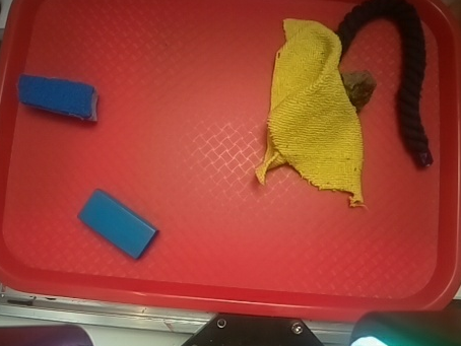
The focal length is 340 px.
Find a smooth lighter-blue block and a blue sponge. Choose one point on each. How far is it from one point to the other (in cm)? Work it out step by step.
Smooth lighter-blue block: pixel (117, 224), depth ~ 28.7 cm
Blue sponge: pixel (58, 97), depth ~ 28.8 cm
Gap in the image plane ~ 12.4 cm
Depth gap = 28.8 - 28.7 = 0.1 cm
Straight-line distance = sqrt(gap in the image plane**2 + depth gap**2) = sqrt(12.4**2 + 0.1**2) = 12.4 cm
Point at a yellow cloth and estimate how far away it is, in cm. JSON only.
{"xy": [315, 124], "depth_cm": 28.5}
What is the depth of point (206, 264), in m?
0.294
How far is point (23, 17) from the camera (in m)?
0.302
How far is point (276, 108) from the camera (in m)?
0.287
